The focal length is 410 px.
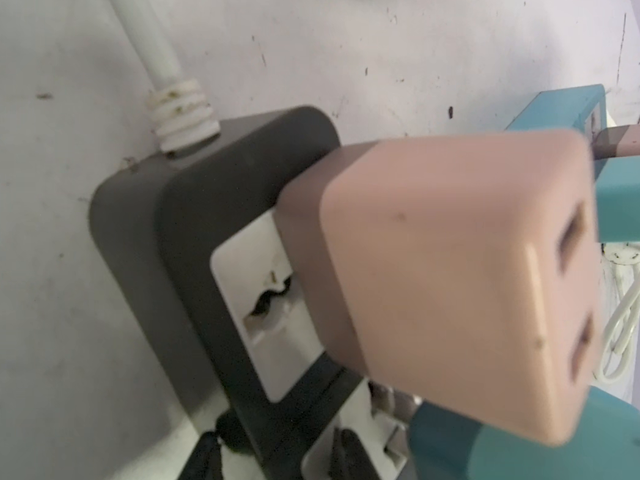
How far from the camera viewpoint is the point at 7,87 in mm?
70

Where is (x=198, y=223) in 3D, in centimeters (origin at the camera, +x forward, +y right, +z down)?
(6.8, -2.1, -0.3)

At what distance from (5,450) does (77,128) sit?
61 millimetres

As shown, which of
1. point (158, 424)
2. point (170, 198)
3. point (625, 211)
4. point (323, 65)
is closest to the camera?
point (170, 198)

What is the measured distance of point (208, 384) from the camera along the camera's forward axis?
0.259 ft

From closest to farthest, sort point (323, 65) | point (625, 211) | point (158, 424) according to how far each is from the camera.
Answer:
point (158, 424), point (323, 65), point (625, 211)

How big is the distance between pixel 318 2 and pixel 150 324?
0.102 m

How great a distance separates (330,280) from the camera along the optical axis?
0.252ft

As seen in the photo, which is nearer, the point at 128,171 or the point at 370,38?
the point at 128,171

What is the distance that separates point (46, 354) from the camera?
79 mm

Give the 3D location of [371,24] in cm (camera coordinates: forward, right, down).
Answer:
(14.7, 1.8, -7.2)

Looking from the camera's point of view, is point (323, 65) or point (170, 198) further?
point (323, 65)

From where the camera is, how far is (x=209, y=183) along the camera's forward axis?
2.72 inches

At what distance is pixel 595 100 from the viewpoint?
246 mm

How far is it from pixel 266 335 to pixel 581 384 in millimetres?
52

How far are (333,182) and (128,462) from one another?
78mm

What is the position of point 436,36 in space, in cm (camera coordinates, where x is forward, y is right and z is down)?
(17.9, 4.9, -8.2)

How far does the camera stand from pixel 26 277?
0.076 m

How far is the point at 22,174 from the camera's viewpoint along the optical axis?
0.073 meters

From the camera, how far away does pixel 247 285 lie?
76 millimetres

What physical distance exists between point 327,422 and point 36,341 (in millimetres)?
64

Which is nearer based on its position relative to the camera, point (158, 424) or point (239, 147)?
point (239, 147)

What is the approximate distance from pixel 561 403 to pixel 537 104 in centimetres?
23.5
